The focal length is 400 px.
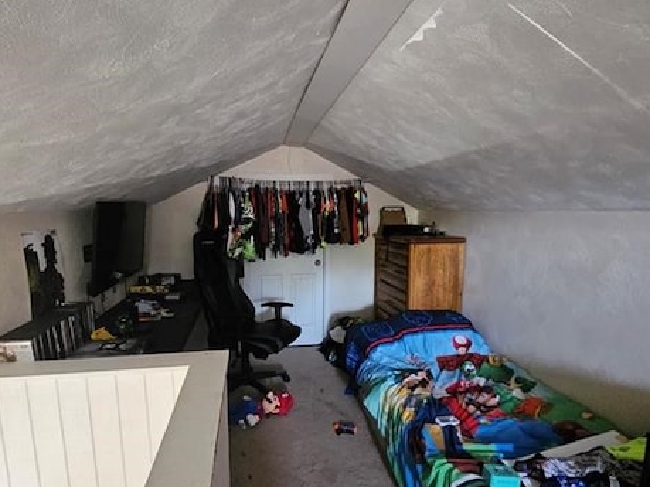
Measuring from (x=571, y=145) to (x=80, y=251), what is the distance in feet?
8.70

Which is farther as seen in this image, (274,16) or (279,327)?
(279,327)

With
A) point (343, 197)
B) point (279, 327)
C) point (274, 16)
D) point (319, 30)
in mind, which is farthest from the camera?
point (343, 197)

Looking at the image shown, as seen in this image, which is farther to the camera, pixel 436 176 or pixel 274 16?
pixel 436 176

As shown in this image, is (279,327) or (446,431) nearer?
(446,431)

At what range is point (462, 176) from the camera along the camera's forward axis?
8.03 ft

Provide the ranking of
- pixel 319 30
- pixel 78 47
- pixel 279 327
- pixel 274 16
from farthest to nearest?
pixel 279 327, pixel 319 30, pixel 274 16, pixel 78 47

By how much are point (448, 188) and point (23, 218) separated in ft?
8.25

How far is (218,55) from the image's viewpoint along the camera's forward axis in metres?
1.16

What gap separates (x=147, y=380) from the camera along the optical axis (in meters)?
1.46

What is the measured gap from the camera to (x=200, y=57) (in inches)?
43.8

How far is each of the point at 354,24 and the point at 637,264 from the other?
1787 mm

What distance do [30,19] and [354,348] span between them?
113 inches

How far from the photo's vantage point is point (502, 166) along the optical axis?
206 cm

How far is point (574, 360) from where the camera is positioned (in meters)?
2.38

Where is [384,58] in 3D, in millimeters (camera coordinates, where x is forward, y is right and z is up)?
(1485, 202, 646)

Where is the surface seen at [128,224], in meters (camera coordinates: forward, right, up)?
(2.63, -1.34, 0.12)

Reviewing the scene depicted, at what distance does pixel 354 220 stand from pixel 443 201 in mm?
951

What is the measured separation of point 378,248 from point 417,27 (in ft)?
10.0

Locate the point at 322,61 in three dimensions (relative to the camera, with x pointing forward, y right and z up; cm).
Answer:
(161, -2, 70)

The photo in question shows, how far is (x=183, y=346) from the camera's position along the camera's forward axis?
2216mm

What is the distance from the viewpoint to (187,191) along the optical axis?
3901 millimetres

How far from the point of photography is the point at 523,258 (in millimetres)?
2778
